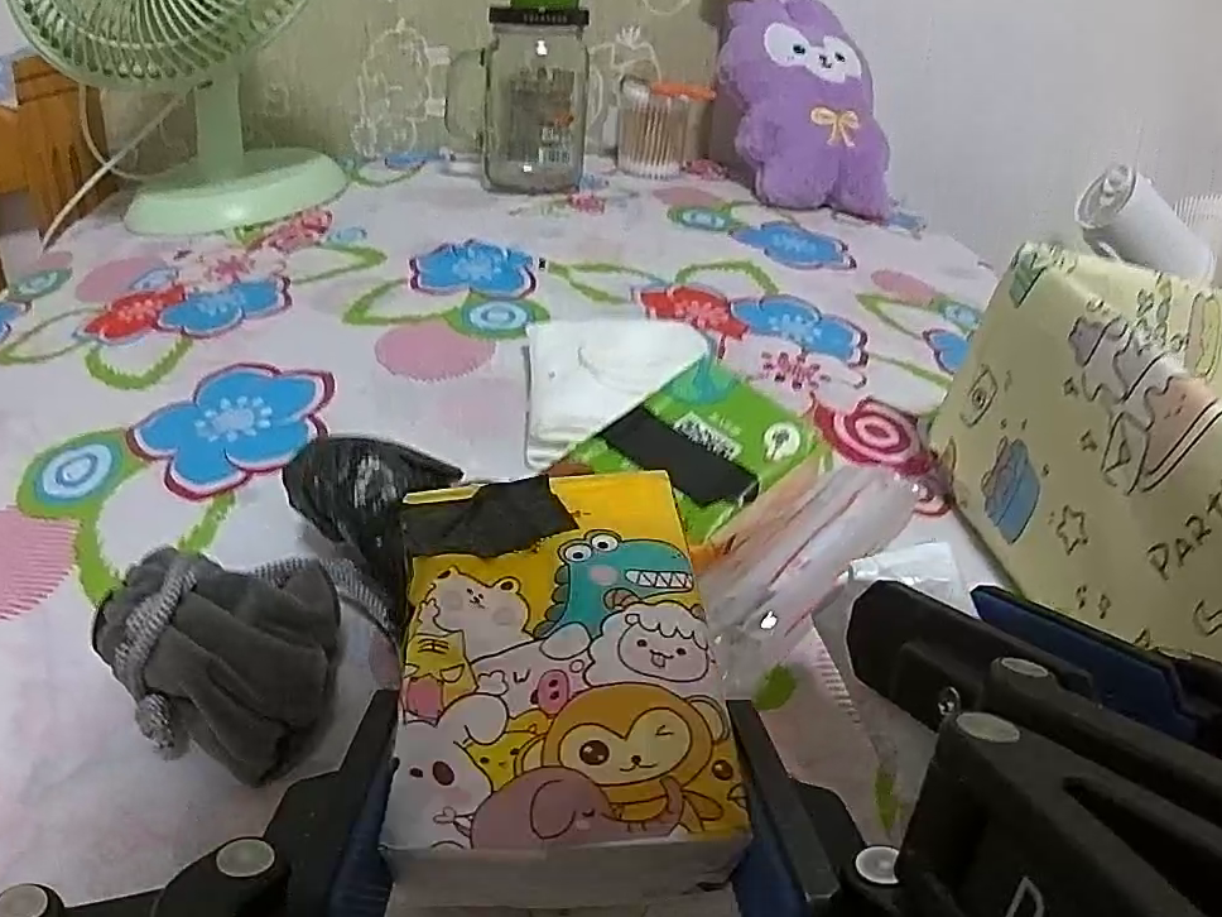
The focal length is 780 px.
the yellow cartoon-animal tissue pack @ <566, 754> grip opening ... 45 mm
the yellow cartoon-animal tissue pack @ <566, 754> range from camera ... 99 mm
